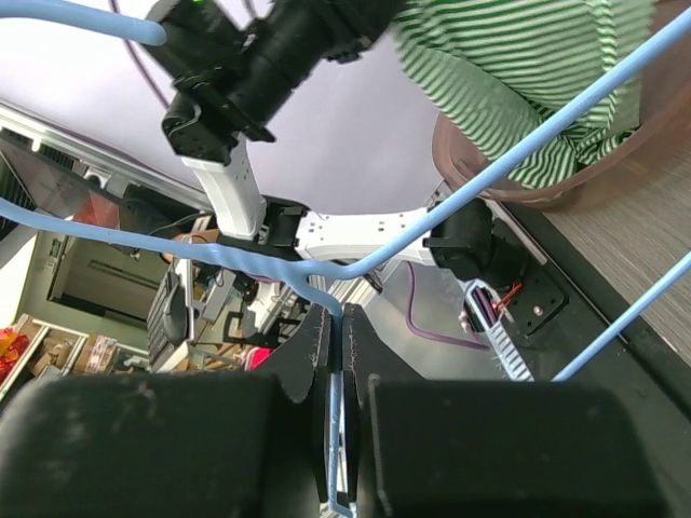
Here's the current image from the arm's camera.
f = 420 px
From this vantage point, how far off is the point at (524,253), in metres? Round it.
0.56
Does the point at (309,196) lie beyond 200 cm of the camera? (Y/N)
N.
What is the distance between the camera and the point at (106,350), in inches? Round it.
156
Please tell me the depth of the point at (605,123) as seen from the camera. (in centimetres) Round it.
43
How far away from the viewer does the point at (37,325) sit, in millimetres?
3923
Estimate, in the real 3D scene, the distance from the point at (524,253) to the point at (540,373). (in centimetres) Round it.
16
